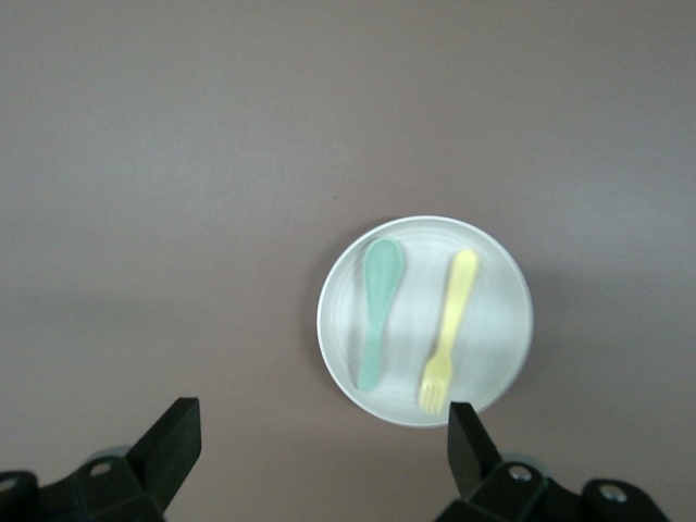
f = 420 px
Prompt: Is it a move to the right to line the TCP up with the plate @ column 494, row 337?
Response: yes

Prompt: Would the gripper still be short of the pale yellow fork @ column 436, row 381 after advancing 350 millimetres in the direction it points?
Response: no

Prompt: Give the lateral move that would center the gripper on the pale yellow fork. Answer in mm.
Response: 94 millimetres to the right

Prompt: Along the approach axis only, how far from the fingertips to the plate? Answer in mm.
Response: 248 millimetres

